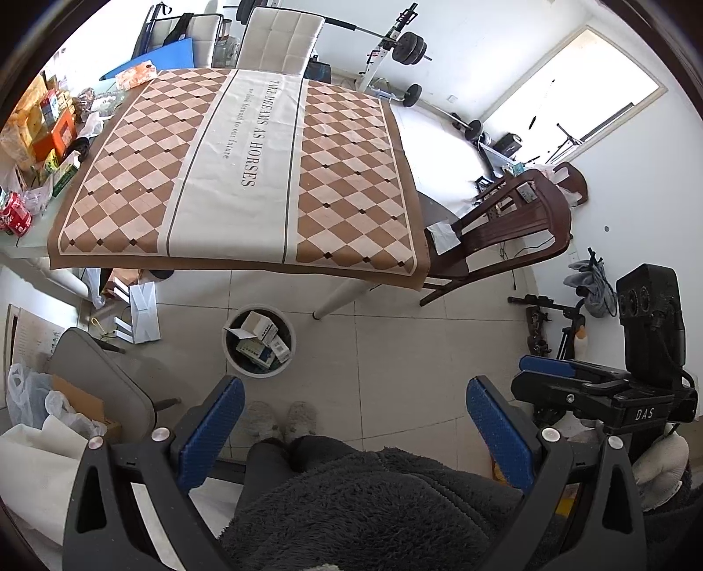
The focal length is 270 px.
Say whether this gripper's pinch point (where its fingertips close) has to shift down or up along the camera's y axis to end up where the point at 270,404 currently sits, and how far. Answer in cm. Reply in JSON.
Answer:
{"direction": "down", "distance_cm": 41.1}

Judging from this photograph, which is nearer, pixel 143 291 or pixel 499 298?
pixel 143 291

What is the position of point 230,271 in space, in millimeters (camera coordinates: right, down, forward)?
(-550, -113, 1108)

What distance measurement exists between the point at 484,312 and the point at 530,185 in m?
0.988

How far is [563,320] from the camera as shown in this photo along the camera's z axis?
1.594 meters

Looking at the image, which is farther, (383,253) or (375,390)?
(375,390)

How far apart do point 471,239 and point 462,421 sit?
3.304 ft

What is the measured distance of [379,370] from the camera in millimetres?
1244

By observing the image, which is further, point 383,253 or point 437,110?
point 437,110

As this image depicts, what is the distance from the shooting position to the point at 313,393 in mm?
1096

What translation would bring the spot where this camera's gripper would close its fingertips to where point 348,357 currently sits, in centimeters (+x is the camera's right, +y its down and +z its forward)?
(-2.2, 24.1, 107.5)

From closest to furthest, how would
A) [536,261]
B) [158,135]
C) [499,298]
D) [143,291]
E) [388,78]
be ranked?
1. [158,135]
2. [536,261]
3. [143,291]
4. [499,298]
5. [388,78]

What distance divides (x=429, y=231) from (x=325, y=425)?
0.938 m

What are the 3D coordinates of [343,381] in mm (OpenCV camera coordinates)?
(-43, 379, 1163)

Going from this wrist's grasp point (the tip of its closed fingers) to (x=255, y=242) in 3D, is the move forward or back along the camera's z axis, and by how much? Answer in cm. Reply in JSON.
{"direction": "forward", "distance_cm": 31.7}

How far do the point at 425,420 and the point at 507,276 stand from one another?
51.87 inches

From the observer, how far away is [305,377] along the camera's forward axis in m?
1.104

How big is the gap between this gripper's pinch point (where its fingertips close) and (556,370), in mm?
182

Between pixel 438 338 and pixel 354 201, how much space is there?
108.4cm

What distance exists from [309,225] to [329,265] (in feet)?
0.287

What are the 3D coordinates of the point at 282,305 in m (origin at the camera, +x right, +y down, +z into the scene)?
(-0.314, 0.040, 1.158)

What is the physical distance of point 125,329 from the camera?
768 millimetres

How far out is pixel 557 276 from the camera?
1.653 metres

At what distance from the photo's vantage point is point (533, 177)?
32.13 inches

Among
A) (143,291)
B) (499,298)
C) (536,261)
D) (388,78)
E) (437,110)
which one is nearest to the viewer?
(536,261)

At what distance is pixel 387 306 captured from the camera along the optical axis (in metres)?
1.364

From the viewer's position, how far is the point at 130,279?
0.853 metres
